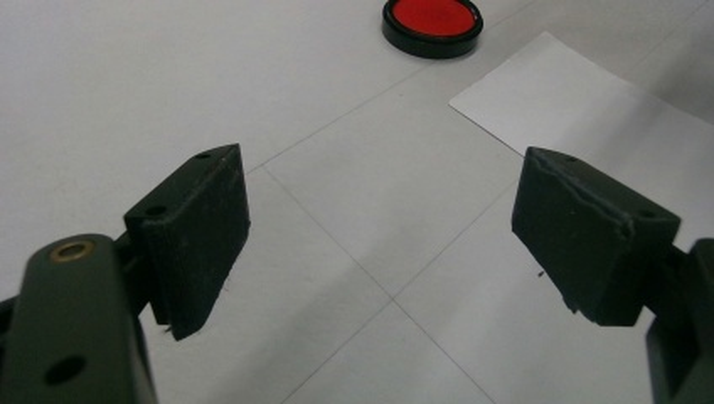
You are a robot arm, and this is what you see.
Input: Compute the depth of the red disc at (433, 22) in camera coordinates. Use cm. Format: JSON
Output: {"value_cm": 24.3}
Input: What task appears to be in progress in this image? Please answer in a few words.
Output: Possibly reaching for an object.
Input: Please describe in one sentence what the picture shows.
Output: Two dark gripper fingers are held open above a pale surface marked with thin lines, on which a round black object with a red top and a white sheet resembling paper are lying.
Input: Give me the depth of the surface at (383, 340). Use cm. Format: JSON
Output: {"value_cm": 13.8}
